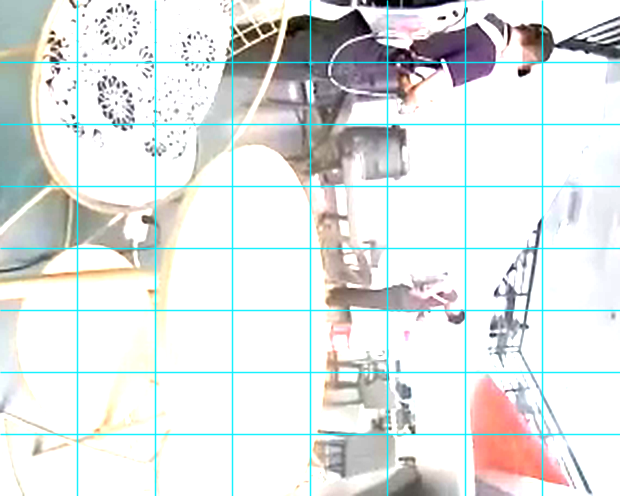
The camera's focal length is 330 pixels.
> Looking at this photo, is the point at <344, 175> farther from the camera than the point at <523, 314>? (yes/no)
no
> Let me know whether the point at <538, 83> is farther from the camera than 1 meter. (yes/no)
yes
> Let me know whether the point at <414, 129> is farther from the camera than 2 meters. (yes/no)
yes
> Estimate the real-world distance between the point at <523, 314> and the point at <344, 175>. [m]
5.35
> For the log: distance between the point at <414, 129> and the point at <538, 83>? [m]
1.55
